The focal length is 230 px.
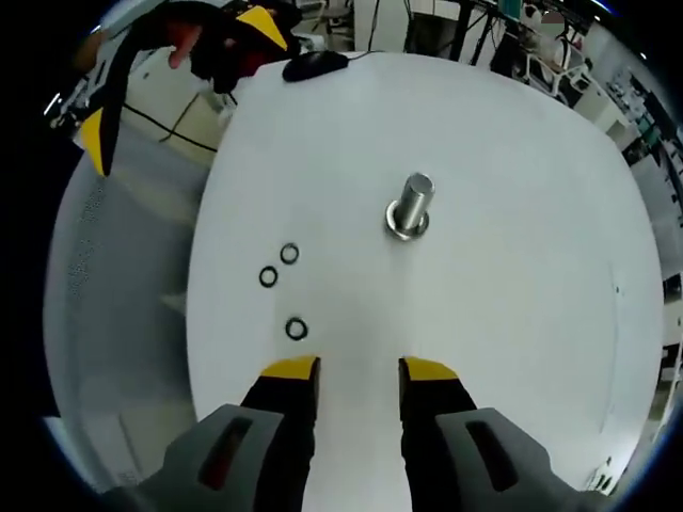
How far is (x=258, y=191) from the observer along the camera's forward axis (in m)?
0.206

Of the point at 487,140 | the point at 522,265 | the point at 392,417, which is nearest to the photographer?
the point at 392,417

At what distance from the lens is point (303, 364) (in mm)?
94

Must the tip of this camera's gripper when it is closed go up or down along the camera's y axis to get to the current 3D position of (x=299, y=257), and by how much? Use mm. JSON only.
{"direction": "up", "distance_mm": 65}

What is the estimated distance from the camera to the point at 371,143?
21.6cm

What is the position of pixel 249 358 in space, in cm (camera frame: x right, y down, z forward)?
(-8.4, 8.2, 16.4)

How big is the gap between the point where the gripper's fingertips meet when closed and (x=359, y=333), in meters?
0.043

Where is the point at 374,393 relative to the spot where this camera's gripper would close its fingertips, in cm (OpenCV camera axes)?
(1.5, 4.0, 2.8)

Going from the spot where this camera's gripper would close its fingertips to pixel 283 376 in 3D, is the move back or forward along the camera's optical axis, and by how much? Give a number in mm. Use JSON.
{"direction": "back", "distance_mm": 41}

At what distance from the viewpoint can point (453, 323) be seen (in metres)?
0.165

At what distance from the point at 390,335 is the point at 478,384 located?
9.4cm

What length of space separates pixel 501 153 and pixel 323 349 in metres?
0.295

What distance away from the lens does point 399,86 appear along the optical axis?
24.7 cm

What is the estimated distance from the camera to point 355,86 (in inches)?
9.82

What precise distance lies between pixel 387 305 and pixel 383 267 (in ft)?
0.101

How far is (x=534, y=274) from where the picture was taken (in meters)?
0.171

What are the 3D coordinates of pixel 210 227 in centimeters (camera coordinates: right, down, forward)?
(-14.1, -3.4, 19.9)

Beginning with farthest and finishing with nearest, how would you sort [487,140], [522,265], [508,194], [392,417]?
1. [487,140]
2. [508,194]
3. [522,265]
4. [392,417]

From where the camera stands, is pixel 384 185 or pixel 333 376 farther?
pixel 384 185

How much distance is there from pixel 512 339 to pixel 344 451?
6.96 inches

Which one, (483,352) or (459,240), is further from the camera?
(459,240)

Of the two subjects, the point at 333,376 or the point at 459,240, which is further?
the point at 459,240

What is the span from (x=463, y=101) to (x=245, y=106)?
322mm

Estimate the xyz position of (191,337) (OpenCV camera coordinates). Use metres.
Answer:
(-0.151, 0.073, 0.170)

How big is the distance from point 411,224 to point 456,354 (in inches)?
4.37

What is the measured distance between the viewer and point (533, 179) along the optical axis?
202 millimetres

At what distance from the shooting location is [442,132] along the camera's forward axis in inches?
8.64
